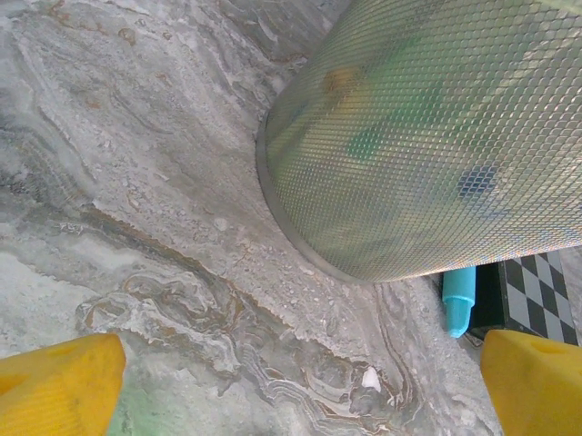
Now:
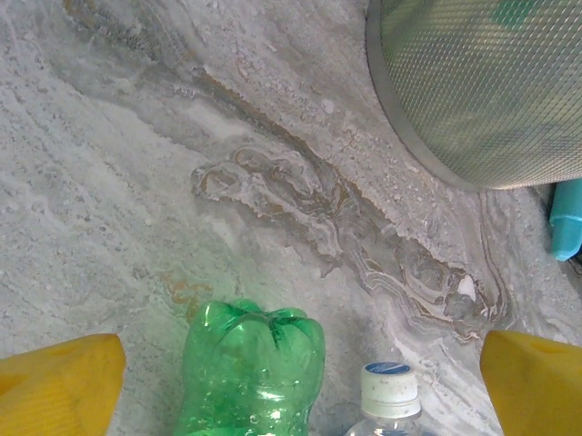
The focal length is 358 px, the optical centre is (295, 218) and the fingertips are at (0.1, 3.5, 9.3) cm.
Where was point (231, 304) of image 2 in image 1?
out of view
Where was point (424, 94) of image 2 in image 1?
[306, 209]
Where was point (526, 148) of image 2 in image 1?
[401, 250]
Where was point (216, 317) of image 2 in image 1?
out of view
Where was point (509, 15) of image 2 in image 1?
[361, 152]
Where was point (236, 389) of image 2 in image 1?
out of view
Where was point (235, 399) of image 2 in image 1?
out of view
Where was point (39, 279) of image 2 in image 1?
out of view
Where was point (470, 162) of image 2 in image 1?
[357, 262]
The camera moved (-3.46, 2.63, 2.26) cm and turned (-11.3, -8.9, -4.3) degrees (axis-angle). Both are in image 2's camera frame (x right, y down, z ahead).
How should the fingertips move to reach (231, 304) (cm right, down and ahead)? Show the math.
In image 1: out of view, so can't triangulate
Depth ≈ 16.1 cm
Right of the camera = (x − centre x) × depth ÷ focal length = (231 − 295) × 16.1 ÷ 358 = -2.9 cm
Down from the camera = (y − centre y) × depth ÷ focal length = (304 − 218) × 16.1 ÷ 358 = 3.9 cm
Offset = (right, down, depth) − fingertips = (-2.9, 3.9, 16.1) − (0.1, 3.5, 9.3) = (-3.0, 0.4, 6.8) cm
Between the fingers? no
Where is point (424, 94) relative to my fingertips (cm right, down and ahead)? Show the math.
In image 1: (306, 209)
Lens distortion: small
Without the rotation = (306, 209) rotated by (11.3, 8.9, 4.3) degrees = (367, 139)
Shift in x = 367 − 424 = -57 px
Pixels from centre = 367 − 295 = 72 px
Depth = (focal length × move right − pixels from centre × move ahead) ÷ shift = (358 × (-3.46) − 72 × 2.26) ÷ (-57) = (-1238.68 − 162.72) ÷ (-57) = -1401.4 ÷ (-57) = 24.6 cm
Right of the camera = (x − centre x) × depth ÷ focal length = (424 − 295) × 24.6 ÷ 358 = 8.9 cm
Down from the camera = (y − centre y) × depth ÷ focal length = (94 − 218) × 24.6 ÷ 358 = -8.5 cm
Offset = (right, down, depth) − fingertips = (8.9, -8.5, 24.6) − (0.1, 3.5, 9.3) = (8.8, -12.0, 15.3) cm
Between the fingers? no
